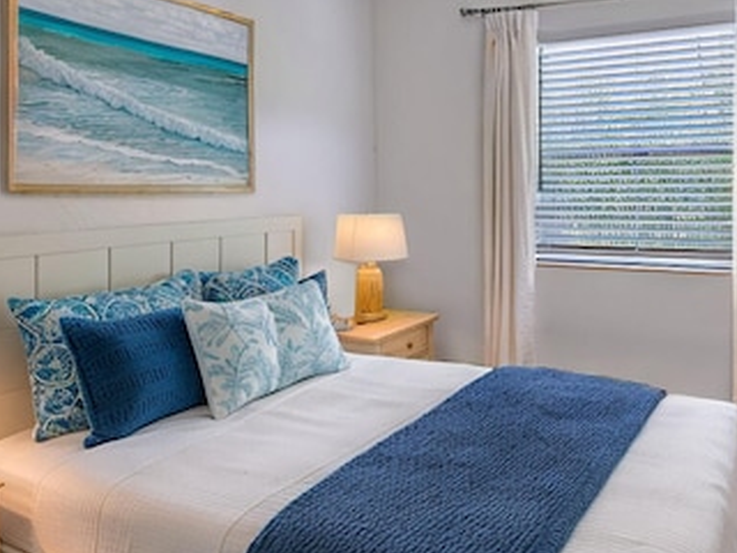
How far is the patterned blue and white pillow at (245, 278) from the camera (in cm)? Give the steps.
Opposite edges: (200, 290), (299, 271)
True size ≈ 40.3 cm
Size in pixels = √((299 − 200)² + (290 − 271)²) = 101 px
Focal length ≈ 710 px
Distance from the camera = focal length × true size ÷ size in pixels = 710 × 40.3 ÷ 101 = 283.3 cm
